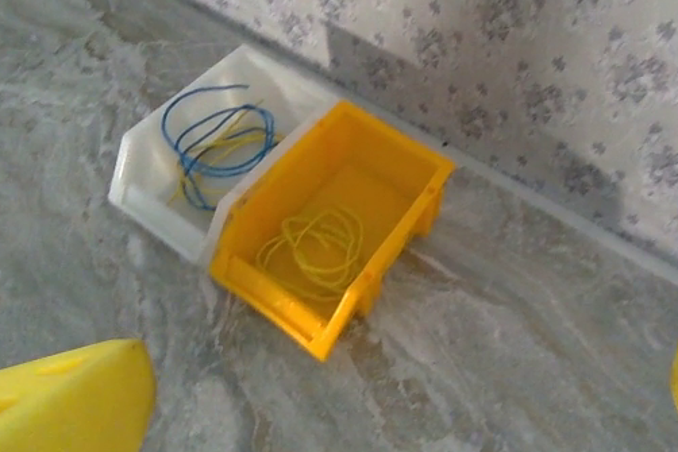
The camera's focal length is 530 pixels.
Q1. left/right distance from the fingertips to the white tray seen at <293, 97>
A1. Left by 108 millimeters

Q2. does the gripper need to shift left to line up with the yellow bin seen at <354, 165>
Answer yes or no.
A2. Yes

Q3. How far does the TCP still need to travel forward to reach the level of the yellow bin seen at <354, 165>?
A3. Roughly 396 millimeters

